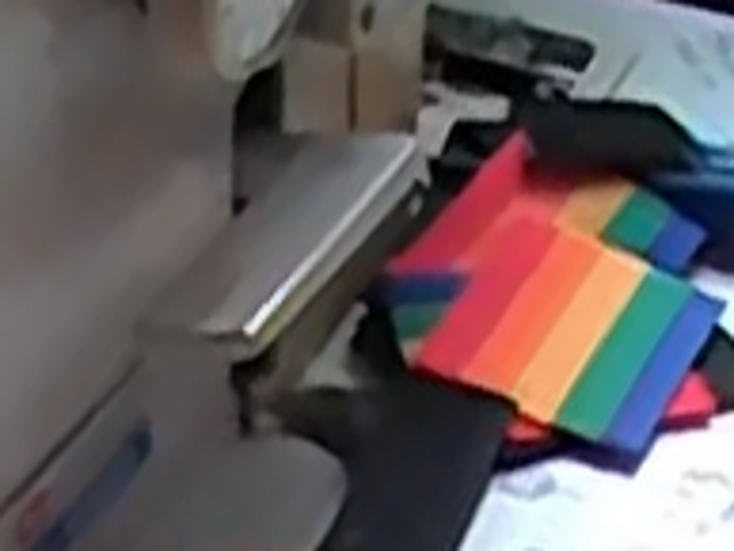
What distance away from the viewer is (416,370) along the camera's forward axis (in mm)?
497

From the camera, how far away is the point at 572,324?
1.658 feet

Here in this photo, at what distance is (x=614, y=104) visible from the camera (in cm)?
59.5

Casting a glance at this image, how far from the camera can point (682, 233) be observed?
0.541m

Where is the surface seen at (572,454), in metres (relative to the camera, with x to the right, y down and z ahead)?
(0.041, 0.036, 0.485)

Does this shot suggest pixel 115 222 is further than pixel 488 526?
No

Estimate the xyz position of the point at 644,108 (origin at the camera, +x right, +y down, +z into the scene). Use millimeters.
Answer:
(68, -41, 593)

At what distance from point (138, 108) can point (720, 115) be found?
0.769ft

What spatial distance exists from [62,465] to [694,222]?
0.589 ft

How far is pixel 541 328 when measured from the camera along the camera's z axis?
1.652 feet

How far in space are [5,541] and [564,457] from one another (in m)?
0.127

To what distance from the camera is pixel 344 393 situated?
19.84 inches

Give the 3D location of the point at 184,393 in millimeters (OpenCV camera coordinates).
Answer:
(-37, 24, 485)

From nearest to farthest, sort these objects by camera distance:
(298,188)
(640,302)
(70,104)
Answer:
(70,104)
(298,188)
(640,302)

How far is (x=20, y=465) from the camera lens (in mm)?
408

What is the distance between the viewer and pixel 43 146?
388mm

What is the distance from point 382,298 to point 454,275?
0.016m

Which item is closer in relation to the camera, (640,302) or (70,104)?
(70,104)

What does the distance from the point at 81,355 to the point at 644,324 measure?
5.60 inches

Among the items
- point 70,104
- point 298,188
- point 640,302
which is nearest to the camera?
point 70,104

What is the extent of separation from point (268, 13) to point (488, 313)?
0.128 m

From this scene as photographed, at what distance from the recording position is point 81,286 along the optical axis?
1.367 ft
